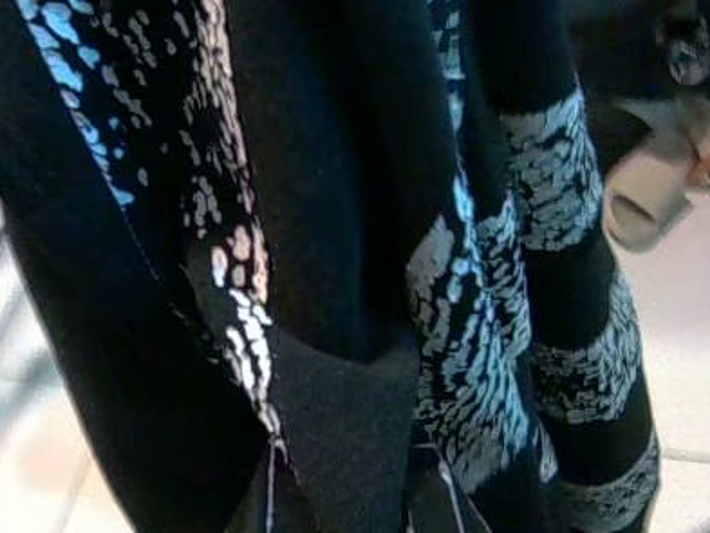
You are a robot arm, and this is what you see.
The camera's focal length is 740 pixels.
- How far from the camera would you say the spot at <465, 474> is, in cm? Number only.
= 11.1
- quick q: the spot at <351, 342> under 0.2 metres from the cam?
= Yes.
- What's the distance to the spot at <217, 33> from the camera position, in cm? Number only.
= 8.5
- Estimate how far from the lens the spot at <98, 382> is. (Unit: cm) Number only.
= 10.9
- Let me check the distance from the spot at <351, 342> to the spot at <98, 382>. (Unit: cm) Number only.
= 4.8
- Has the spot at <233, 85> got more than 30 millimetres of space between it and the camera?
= Yes.
